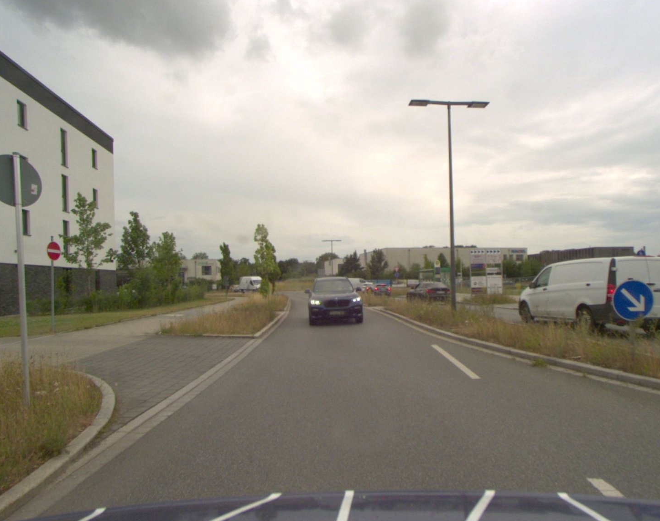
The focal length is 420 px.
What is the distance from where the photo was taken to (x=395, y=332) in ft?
39.9

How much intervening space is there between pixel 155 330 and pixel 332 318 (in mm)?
6004

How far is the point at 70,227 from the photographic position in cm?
3047

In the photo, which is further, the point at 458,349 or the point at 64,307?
the point at 64,307

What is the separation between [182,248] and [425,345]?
3983 cm

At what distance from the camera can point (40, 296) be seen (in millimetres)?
26501

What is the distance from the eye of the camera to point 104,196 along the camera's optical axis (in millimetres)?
35894

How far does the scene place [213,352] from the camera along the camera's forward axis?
9680mm

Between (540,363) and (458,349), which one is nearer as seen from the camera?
(540,363)

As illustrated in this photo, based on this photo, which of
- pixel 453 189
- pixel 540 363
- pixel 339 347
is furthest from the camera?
pixel 453 189

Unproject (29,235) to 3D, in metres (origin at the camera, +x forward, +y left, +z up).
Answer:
(25.93, 17.85, 1.40)

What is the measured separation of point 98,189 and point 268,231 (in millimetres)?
15334

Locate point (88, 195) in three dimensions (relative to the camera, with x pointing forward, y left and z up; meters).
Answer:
(33.87, 18.77, 5.00)

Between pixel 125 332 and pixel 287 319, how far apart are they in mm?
6738

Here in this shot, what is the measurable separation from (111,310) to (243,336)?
13919mm

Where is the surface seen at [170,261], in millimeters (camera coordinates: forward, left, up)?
(36871, 13686, -198)

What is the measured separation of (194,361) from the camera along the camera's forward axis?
8724 mm

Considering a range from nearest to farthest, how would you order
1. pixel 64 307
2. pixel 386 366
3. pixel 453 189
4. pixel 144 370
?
1. pixel 386 366
2. pixel 144 370
3. pixel 453 189
4. pixel 64 307

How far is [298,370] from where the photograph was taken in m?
7.42

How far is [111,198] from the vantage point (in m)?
37.3

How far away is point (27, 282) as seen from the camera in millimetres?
25432

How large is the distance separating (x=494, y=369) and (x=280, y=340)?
6355 millimetres
